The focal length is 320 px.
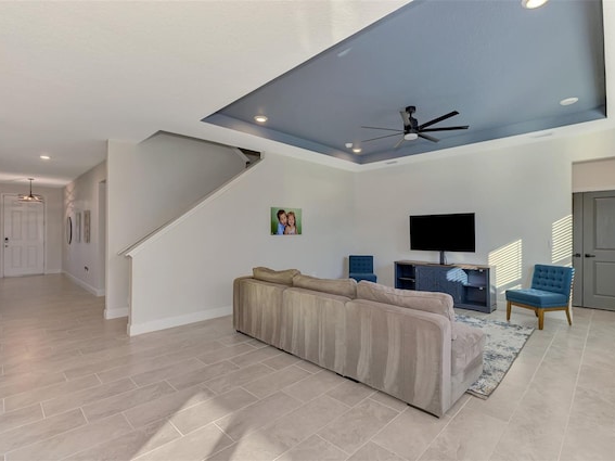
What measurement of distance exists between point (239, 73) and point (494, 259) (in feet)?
16.6

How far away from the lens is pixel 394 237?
268 inches

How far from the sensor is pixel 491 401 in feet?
8.04

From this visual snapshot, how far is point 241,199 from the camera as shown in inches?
212

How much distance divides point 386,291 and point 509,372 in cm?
151

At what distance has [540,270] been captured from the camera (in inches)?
188

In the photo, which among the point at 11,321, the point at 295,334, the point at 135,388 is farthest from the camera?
the point at 11,321

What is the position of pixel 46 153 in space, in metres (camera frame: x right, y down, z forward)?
(-4.66, -1.38, 5.81)

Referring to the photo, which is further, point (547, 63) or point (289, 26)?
point (547, 63)

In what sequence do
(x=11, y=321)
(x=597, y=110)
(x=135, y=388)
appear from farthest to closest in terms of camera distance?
(x=11, y=321)
(x=597, y=110)
(x=135, y=388)

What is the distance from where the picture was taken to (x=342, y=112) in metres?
4.33

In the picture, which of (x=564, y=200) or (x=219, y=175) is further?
(x=219, y=175)

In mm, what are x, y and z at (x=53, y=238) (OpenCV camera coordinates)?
(-7742, 230, 9924)

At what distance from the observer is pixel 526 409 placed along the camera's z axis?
2.34 metres

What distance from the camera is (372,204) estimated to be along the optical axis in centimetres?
720

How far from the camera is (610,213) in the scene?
5071mm

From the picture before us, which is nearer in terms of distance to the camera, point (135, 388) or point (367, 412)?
point (367, 412)

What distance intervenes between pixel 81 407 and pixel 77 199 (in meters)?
7.44

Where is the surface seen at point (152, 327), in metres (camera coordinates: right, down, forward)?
(-2.12, 1.32, 4.40)

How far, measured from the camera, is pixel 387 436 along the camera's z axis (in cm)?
207

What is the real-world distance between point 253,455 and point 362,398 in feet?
3.25

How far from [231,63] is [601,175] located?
19.9ft

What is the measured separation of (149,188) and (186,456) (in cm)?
461
